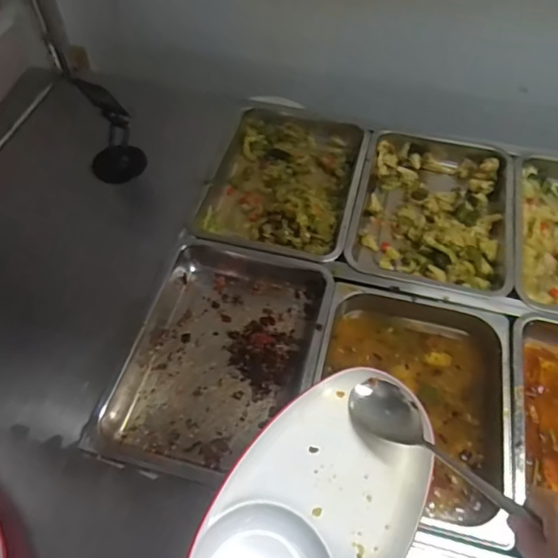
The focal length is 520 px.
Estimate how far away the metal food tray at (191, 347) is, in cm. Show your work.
Endpoints: (275, 255), (159, 472)
Real size ≈ 35.6 cm
Apparent size = √((275 − 159)² + (472 − 255)²) = 246 px
Depth = focal length × real size ÷ apparent size = 520 × 35.6 ÷ 246 = 75.3 cm
